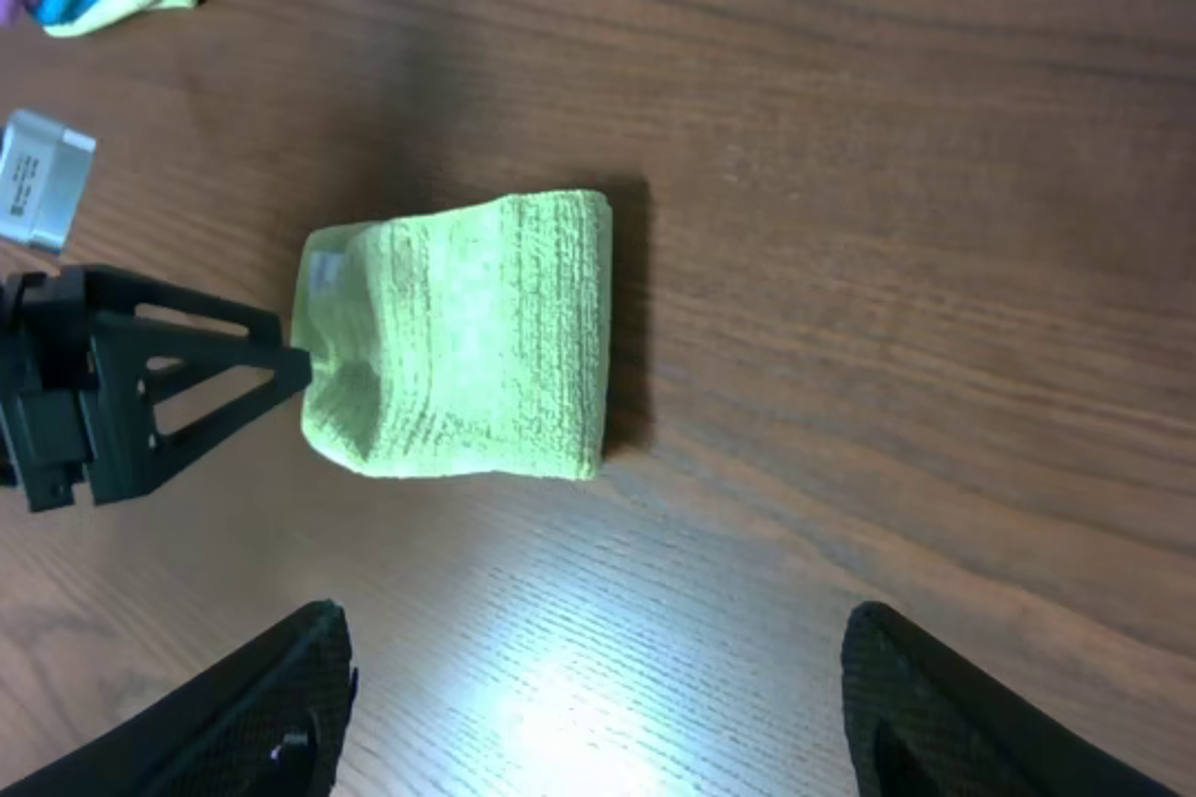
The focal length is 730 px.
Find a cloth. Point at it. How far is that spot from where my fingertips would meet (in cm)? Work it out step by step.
Where the fingertips would meet: at (586, 658), depth ≈ 9.5 cm
Cloth: at (453, 299), depth ≈ 30.1 cm
Forward = object depth - fingertip depth = 30.1 - 9.5 = 20.6 cm
Right of the fingertips ≈ -5.6 cm
Down from the fingertips ≈ -7.4 cm
Straight-line distance = sqrt(forward^2 + right^2 + down^2) = sqrt(20.6^2 + (-5.6)^2 + (-7.4)^2) = 22.6 cm
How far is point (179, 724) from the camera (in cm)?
6.3
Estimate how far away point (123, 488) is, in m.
0.252
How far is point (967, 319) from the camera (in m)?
0.254
